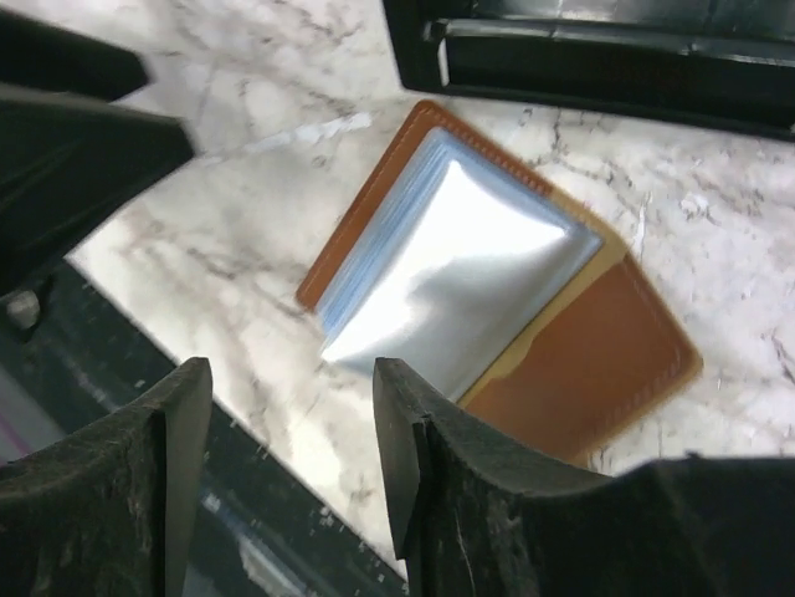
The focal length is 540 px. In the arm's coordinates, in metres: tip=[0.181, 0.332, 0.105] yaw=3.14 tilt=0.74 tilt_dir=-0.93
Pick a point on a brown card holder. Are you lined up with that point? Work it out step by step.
Brown card holder: pixel (601, 357)
Spot straight below the gripper: (404, 288)
Gap right in the image ≈ 0.077 m
Gap up in the image ≈ -0.018 m
Image right, in the arm's axes = (cos(yaw), sin(yaw)) = (cos(3.14), sin(3.14)) = (-1.000, 0.002)
Image up, in the arm's axes = (-sin(yaw), cos(yaw)) = (-0.002, -1.000)
Move = gap right × image right + gap up × image up = 0.077 × (-1.000, 0.002) + (-0.018) × (-0.002, -1.000) = (-0.077, 0.018) m
Goal = tip + move = (0.181, 0.332) + (-0.077, 0.018) = (0.104, 0.350) m
Length of the move = √((-0.077)² + 0.018²) = 0.079 m
Lined up (within 0.02 m)? 0.079 ≥ 0.02, so no
